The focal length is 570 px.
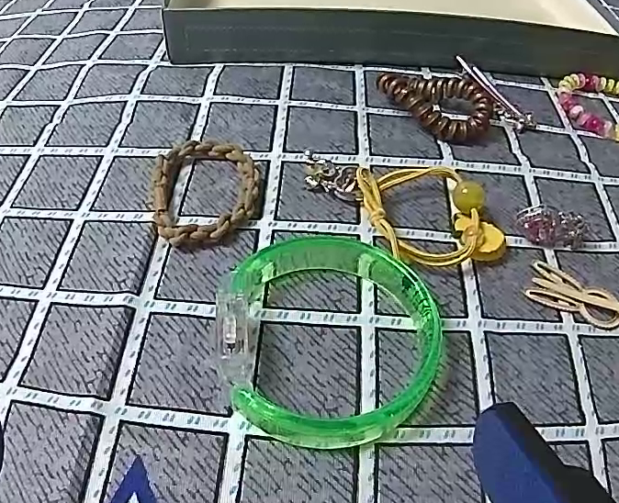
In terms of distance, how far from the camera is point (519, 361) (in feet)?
0.615

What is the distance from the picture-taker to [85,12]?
0.366 m

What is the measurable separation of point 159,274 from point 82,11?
0.888 ft

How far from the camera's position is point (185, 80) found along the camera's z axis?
0.292 metres

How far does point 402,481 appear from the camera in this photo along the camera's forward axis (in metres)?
0.158

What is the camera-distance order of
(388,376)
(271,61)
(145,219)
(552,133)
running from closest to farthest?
(388,376) → (145,219) → (552,133) → (271,61)

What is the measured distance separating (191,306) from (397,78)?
0.506 feet

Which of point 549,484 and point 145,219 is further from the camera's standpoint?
point 145,219

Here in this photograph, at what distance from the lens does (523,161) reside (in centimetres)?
26.1

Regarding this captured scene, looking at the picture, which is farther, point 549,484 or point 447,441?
point 447,441

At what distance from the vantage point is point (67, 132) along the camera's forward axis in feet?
0.867

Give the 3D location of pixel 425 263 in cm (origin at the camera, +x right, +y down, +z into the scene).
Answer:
(4.4, 0.5, 21.0)

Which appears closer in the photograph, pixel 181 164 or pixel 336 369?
pixel 336 369

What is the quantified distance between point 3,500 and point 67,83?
0.778 ft

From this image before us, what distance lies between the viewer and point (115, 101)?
281 millimetres

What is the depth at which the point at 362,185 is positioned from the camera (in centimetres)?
22.8

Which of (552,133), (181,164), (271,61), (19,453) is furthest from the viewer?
(271,61)

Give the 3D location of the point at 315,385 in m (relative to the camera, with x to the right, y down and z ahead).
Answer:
(0.002, 0.043, 0.179)

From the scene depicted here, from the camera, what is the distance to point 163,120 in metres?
0.272

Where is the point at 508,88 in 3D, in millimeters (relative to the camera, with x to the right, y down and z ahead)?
(119, -94, 311)

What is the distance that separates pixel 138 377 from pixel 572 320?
0.524 feet

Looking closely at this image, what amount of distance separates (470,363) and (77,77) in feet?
0.858

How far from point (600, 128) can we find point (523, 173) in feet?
0.244
